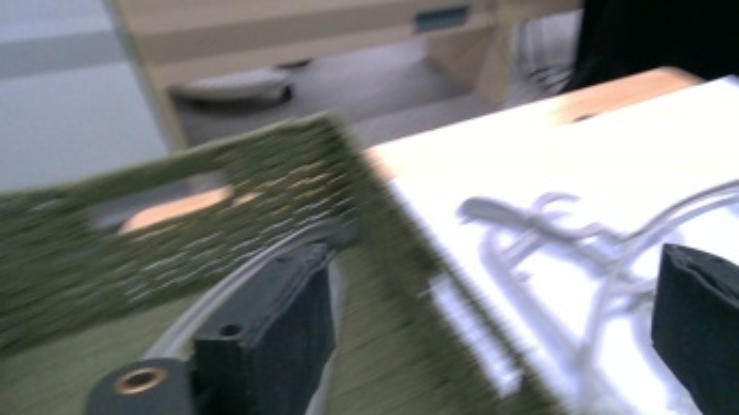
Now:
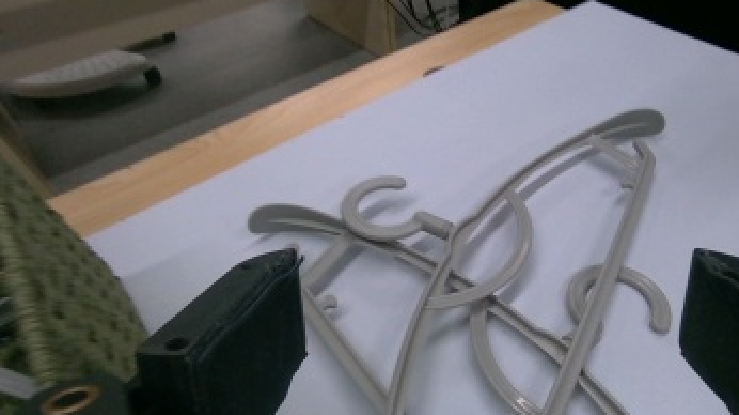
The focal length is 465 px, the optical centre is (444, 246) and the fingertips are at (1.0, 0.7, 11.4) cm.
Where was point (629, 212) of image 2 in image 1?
out of view
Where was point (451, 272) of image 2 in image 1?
[621, 269]
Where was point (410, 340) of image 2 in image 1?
[596, 313]
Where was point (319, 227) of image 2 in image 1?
[509, 221]
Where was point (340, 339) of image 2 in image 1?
[535, 305]
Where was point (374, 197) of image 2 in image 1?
[555, 206]
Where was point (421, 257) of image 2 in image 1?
[595, 255]
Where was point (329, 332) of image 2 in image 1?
[526, 299]
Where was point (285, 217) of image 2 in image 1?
[484, 209]
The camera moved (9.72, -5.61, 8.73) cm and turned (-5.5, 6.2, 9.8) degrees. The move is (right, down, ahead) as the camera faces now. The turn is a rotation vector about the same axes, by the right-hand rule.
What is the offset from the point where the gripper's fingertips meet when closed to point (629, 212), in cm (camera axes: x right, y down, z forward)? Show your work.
Same point in image 1: out of view, so can't triangulate
Depth ~ 34.0 cm
Right of the camera = (x - centre x) * depth / focal length = (629 - 444) * 34.0 / 465 = 13.5 cm
Down from the camera = (y - centre y) * depth / focal length = (212 - 246) * 34.0 / 465 = -2.5 cm
Offset = (right, down, depth) - fingertips = (13.5, -2.5, 34.0) - (1.0, 0.7, 11.4) = (12.5, -3.2, 22.6) cm
If I closed now, would that point be between the fingertips? no
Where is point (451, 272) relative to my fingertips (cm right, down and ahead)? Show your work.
Same point in image 1: (621, 269)
Lens distortion: small
Corrected for the turn = (621, 269) rotated by (5.5, -6.2, -9.8) degrees = (564, 199)
Shift in x = 564 - 451 = 113 px
Pixels from centre = 564 - 444 = 120 px
Depth = (focal length * move right - pixels from centre * move ahead) / shift = (465 * 9.72 - 120 * 8.73) / 113 = (4519.8 - 1047.6) / 113 = 3472.2 / 113 = 30.7 cm
Right of the camera = (x - centre x) * depth / focal length = (451 - 444) * 30.7 / 465 = 0.5 cm
Down from the camera = (y - centre y) * depth / focal length = (272 - 246) * 30.7 / 465 = 1.7 cm
Offset = (right, down, depth) - fingertips = (0.5, 1.7, 30.7) - (1.0, 0.7, 11.4) = (-0.5, 1.0, 19.3) cm
If I closed now, would that point be between the fingertips? no
